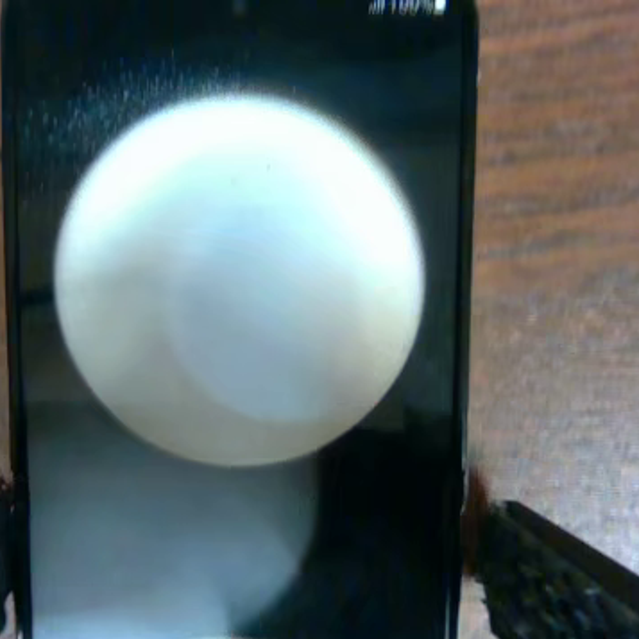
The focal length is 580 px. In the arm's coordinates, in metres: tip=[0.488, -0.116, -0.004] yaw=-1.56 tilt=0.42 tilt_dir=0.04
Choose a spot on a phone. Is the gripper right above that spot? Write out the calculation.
Phone: pixel (194, 543)
Going straight down, the gripper lands at: (254, 525)
Gap right in the image ~ -0.010 m
Gap up in the image ~ -0.003 m
Image right, in the arm's axes = (cos(yaw), sin(yaw)) = (cos(-1.56), sin(-1.56)) = (0.011, -1.000)
Image up, in the arm's axes = (-sin(yaw), cos(yaw)) = (1.000, 0.011)
Move = gap right * image right + gap up * image up = -0.010 * (0.011, -1.000) + (-0.003) * (1.000, 0.011) = (-0.003, 0.010) m
Goal = tip + move = (0.488, -0.116) + (-0.003, 0.010) = (0.485, -0.106) m
Length of the move = sqrt((-0.003)**2 + 0.010**2) = 0.010 m
Lined up (within 0.02 m)? 0.010 < 0.02, so yes
